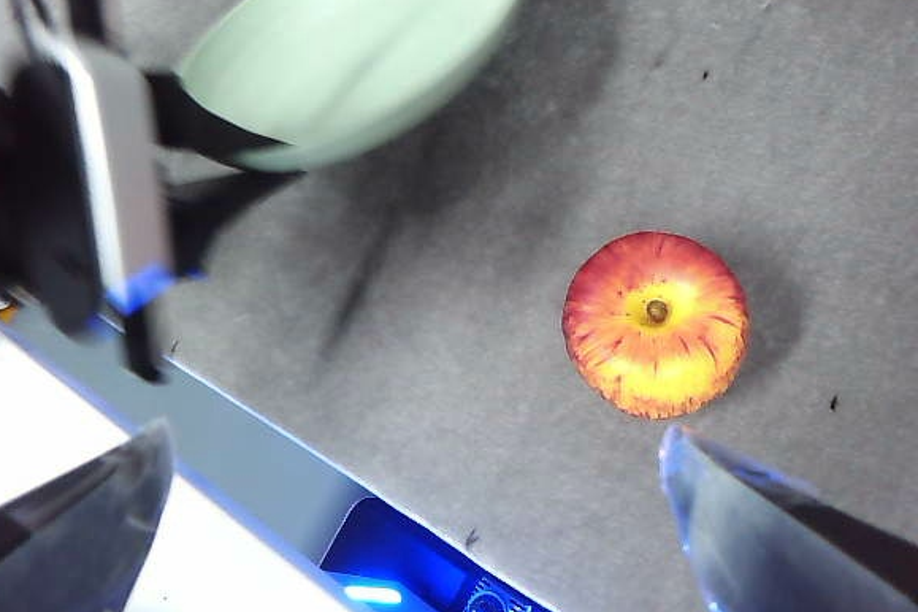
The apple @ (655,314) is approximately 7.0 cm in width.
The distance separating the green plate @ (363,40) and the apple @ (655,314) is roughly 20.4 cm.
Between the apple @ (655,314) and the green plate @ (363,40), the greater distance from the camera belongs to the green plate.
